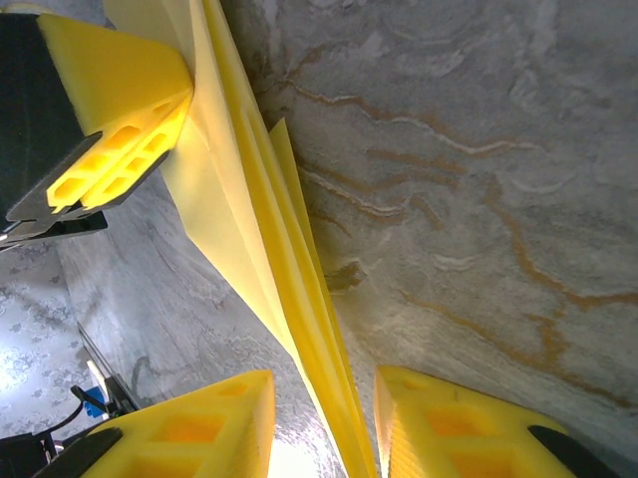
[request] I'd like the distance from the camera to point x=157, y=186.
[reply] Point x=157, y=186 sits about 7.5 in away.
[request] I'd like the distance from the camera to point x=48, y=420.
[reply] Point x=48, y=420 sits about 24.9 in away.
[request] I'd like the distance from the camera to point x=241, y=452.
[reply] Point x=241, y=452 sits about 2.4 in away.
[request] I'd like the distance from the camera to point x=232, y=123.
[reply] Point x=232, y=123 sits about 4.0 in away.
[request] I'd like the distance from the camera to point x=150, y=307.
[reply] Point x=150, y=307 sits about 10.2 in away.
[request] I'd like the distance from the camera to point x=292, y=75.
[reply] Point x=292, y=75 sits about 3.8 in away.
